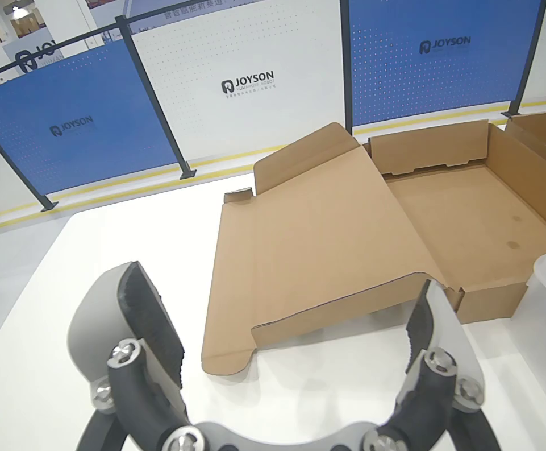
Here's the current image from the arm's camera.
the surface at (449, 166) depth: 0.48 m
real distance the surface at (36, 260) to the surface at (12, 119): 1.21 m
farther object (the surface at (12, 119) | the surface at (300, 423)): the surface at (12, 119)
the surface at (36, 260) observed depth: 2.02 m
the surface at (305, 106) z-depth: 2.31 m
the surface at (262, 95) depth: 2.26 m
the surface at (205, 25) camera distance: 1.98 m
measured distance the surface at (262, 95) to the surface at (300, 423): 2.36 m
